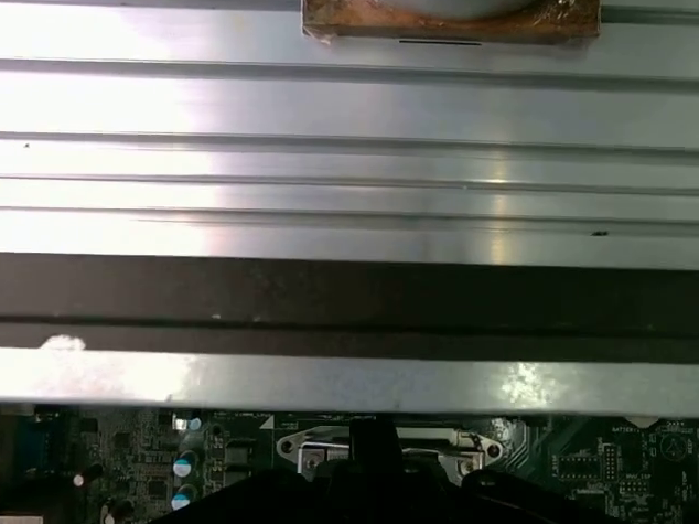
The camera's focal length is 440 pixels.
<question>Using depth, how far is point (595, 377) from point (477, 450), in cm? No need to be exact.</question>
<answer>about 16cm</answer>
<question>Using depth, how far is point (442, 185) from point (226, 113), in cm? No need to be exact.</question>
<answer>about 12cm</answer>
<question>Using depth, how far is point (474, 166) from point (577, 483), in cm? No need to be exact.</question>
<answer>about 16cm</answer>
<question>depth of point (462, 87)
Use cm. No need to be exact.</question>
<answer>about 24cm</answer>
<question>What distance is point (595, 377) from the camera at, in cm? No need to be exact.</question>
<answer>about 5cm</answer>
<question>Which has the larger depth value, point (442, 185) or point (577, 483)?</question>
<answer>point (442, 185)</answer>
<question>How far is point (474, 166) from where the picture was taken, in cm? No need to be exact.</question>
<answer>about 24cm</answer>
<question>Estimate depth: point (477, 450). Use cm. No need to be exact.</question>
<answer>about 19cm</answer>
